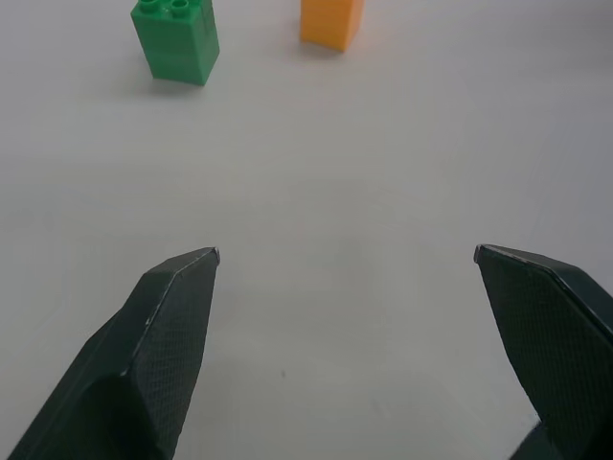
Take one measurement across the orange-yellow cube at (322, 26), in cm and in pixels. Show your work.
Physical span ≈ 3.4 cm
Edges: (301, 26), (359, 26)
Span in pixels = 359 − 301 = 58 px
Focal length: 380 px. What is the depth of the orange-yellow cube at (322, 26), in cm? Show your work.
Distance = focal length × physical span / span in pixels = 380 × 3.4 / 58 = 22.3 cm
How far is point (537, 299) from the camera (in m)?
0.07
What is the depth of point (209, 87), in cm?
20.5
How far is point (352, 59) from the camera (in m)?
0.21
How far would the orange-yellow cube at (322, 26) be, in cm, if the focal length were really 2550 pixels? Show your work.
Distance = focal length × physical span / span in pixels = 2550 × 3.4 / 58 = 149.5 cm
